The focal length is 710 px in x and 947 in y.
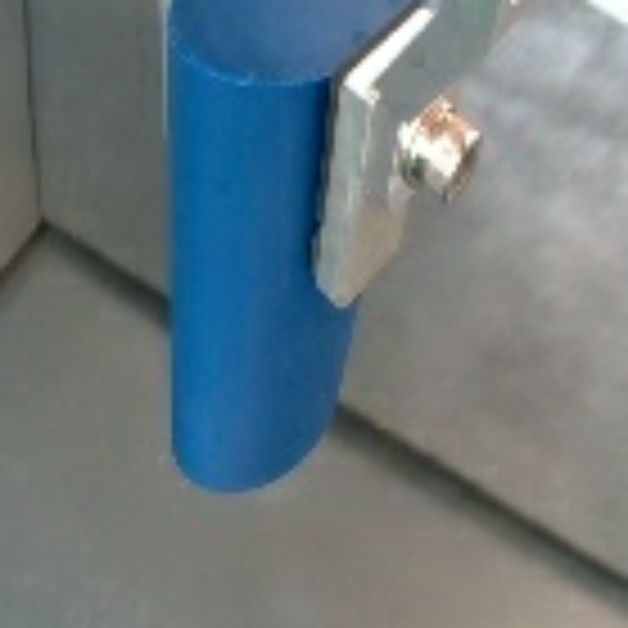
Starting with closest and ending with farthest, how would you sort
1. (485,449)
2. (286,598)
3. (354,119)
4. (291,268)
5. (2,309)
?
(354,119) < (291,268) < (286,598) < (485,449) < (2,309)

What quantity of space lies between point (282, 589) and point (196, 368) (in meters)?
0.144

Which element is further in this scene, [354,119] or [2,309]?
[2,309]

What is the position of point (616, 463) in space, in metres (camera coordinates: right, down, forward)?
(0.120, 0.045, 0.296)

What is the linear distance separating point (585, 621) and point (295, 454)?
0.569ft

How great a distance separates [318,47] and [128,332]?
0.236m

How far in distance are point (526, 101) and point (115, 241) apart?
196 millimetres

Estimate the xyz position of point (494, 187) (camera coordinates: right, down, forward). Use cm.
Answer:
(7.5, -4.0, 30.7)

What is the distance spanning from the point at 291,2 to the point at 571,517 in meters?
0.226

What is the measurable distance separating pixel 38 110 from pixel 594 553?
0.304m

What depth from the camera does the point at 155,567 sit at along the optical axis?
0.281 metres

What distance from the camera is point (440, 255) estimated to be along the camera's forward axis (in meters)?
0.312

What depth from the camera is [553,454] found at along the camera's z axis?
0.988 feet

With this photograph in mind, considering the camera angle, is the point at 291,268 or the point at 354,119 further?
the point at 291,268

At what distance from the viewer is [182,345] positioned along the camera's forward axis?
16.2cm

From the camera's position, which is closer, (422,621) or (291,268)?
(291,268)

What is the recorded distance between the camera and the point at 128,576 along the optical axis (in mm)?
278

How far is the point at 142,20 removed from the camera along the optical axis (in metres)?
0.341

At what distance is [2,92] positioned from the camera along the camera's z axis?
34.3cm

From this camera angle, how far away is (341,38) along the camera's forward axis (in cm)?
12.6

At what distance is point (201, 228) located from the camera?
138 mm

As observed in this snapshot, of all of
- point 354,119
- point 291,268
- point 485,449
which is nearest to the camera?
point 354,119

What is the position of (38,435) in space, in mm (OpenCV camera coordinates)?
(-123, 41, 304)
